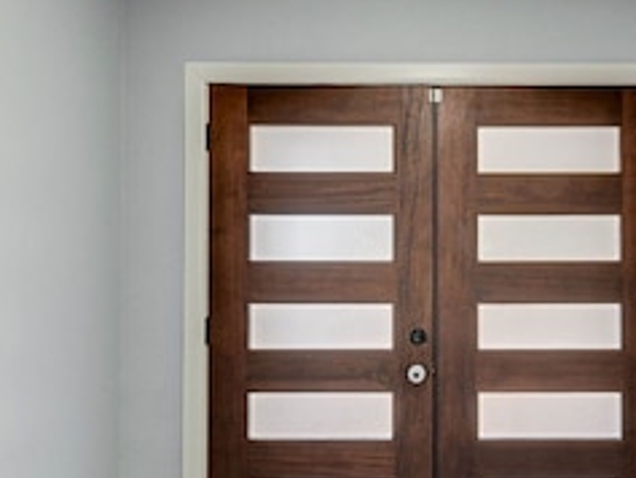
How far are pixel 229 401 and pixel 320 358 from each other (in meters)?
0.44

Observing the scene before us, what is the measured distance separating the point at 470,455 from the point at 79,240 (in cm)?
183

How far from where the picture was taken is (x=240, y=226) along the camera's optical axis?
390 cm

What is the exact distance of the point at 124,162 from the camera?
3986 mm

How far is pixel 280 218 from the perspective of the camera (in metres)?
3.89

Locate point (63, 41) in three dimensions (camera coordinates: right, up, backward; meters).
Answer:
(-0.91, 0.72, -3.45)

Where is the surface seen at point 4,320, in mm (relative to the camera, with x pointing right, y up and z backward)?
(-979, -270, -2974)

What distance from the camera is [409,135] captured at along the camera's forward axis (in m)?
3.80

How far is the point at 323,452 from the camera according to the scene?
378 centimetres

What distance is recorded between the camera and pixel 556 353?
366 cm

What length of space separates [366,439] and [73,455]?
116cm

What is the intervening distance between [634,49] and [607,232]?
81cm

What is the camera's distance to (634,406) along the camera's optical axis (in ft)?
11.8

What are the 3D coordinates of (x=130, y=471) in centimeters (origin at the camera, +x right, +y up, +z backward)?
(-79, -101, -388)

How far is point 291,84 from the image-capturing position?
3.91m

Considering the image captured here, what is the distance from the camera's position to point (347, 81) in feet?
12.6

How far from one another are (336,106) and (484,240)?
2.86ft

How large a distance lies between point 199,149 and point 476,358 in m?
1.51
